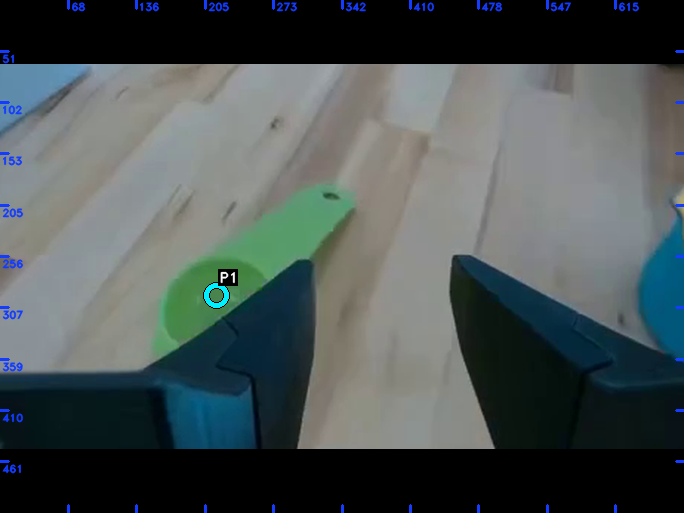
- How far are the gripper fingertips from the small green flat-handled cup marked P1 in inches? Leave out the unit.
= 5.6
